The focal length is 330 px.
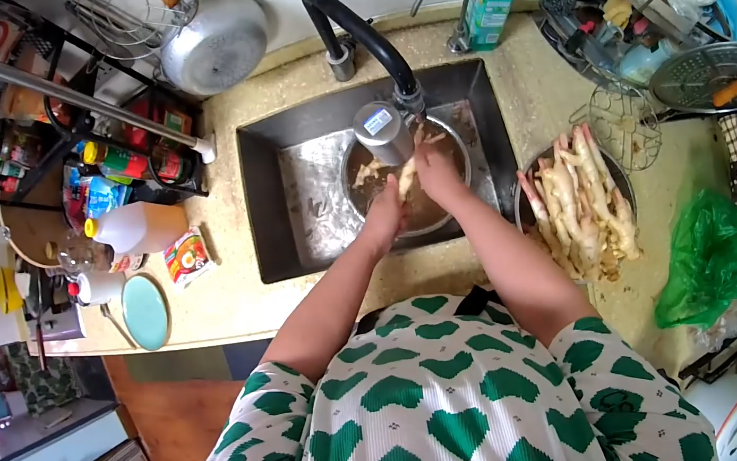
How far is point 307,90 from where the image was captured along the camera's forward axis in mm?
643

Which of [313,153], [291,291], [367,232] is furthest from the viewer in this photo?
[313,153]

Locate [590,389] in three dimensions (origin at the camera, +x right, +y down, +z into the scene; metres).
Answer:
(0.181, 0.133, 0.202)

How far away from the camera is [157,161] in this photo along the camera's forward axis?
0.533 metres

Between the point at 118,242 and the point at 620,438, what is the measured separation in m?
0.818

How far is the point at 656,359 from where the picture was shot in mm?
502

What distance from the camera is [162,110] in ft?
1.807

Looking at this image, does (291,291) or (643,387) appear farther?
(291,291)

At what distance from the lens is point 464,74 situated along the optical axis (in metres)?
0.688

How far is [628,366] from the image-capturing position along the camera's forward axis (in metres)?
0.203

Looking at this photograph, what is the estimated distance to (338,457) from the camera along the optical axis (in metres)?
0.192

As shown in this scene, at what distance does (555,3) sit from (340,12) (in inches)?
20.16

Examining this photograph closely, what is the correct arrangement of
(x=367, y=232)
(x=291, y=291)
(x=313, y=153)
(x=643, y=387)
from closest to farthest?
(x=643, y=387) < (x=367, y=232) < (x=291, y=291) < (x=313, y=153)

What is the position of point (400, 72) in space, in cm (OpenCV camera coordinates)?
(3.1, -17.0, 32.2)

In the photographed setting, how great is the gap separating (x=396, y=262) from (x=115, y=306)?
0.824 meters

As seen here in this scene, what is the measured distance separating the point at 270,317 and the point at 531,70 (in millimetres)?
754

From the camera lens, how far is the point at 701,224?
0.466 m

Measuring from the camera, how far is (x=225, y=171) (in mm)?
672

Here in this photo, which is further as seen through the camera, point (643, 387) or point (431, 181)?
point (431, 181)

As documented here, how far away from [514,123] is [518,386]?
0.517 m

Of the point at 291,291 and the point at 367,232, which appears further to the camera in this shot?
the point at 291,291

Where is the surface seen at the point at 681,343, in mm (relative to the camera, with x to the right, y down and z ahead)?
(744, 277, 478)

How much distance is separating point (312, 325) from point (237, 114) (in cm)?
52.4
